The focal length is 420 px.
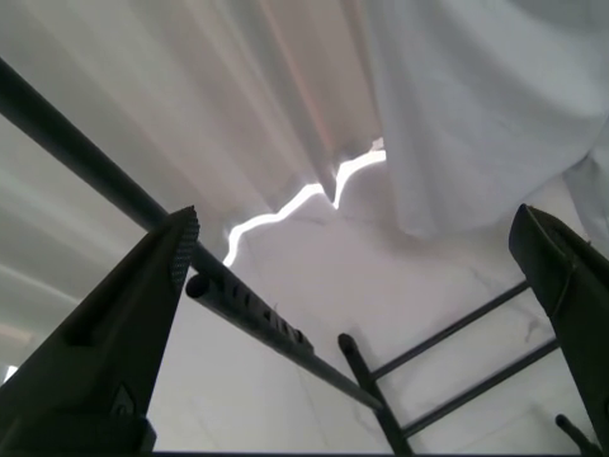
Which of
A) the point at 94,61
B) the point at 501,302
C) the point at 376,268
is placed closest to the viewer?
the point at 94,61

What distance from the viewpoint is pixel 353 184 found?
1336mm

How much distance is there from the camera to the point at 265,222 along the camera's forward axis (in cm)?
137.5

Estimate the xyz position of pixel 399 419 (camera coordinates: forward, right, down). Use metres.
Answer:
(0.934, 0.217, 0.438)

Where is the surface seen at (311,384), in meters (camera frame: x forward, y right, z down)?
(1.043, 0.019, 0.393)

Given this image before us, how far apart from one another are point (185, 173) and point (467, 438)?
93.1 cm

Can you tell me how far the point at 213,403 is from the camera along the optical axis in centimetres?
111.1

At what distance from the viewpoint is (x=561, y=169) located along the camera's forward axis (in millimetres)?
456

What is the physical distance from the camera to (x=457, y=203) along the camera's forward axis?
0.590 metres

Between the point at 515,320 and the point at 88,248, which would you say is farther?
the point at 88,248

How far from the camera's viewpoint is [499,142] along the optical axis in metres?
0.459

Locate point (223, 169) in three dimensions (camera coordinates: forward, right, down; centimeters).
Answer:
(115.9, -22.1, -16.3)

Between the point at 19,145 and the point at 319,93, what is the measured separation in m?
0.696

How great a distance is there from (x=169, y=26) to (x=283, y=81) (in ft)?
0.953

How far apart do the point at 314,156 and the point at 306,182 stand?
12.2cm

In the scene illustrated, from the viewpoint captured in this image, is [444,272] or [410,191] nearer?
[410,191]

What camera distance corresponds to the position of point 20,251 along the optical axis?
1.061m

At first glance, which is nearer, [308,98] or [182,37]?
[182,37]

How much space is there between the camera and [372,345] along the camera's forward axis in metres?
1.042

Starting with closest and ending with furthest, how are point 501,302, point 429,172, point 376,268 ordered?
point 429,172 → point 501,302 → point 376,268

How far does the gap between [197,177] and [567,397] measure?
3.367ft

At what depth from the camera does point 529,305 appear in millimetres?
950

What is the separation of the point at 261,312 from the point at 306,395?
26.00 inches
